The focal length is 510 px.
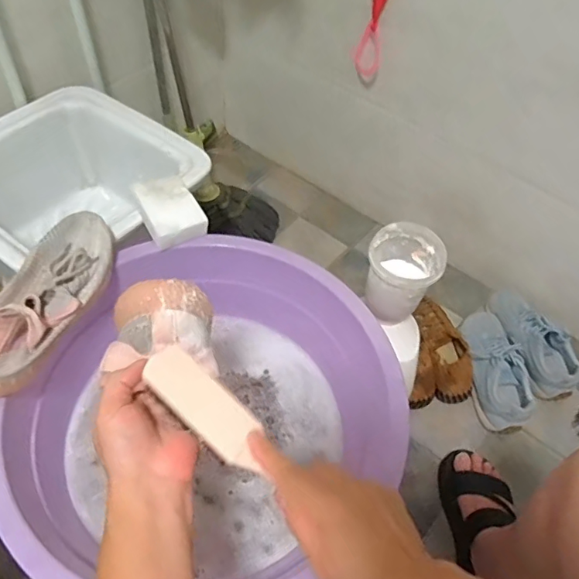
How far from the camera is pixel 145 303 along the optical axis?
41.2 centimetres

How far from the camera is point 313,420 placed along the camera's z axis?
683 mm

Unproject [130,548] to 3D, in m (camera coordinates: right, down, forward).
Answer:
(-0.100, 0.164, 0.318)

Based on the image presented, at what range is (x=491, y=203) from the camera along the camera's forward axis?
3.233 feet

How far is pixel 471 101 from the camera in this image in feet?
2.907

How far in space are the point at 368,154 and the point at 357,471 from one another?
698mm

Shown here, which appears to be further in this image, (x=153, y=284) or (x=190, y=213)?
(x=190, y=213)

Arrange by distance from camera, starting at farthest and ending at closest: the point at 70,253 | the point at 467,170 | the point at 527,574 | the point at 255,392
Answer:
the point at 467,170
the point at 255,392
the point at 70,253
the point at 527,574

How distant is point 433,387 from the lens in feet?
3.004

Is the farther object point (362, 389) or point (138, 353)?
point (362, 389)

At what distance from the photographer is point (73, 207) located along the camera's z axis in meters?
0.906

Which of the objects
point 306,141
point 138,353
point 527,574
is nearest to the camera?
point 138,353

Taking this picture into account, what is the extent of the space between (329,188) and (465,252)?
0.349 meters

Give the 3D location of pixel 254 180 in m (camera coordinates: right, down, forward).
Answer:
(-0.084, -0.259, 1.225)

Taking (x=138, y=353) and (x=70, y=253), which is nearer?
(x=138, y=353)

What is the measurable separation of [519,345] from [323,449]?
1.596ft

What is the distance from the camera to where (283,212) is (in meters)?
1.161

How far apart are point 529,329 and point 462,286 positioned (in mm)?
181

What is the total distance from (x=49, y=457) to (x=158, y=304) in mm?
291

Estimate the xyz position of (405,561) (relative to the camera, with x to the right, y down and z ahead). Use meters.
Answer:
(0.073, 0.172, 0.322)

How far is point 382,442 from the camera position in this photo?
1.895ft

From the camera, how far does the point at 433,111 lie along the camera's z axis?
3.087ft

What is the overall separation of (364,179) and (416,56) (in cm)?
29.3
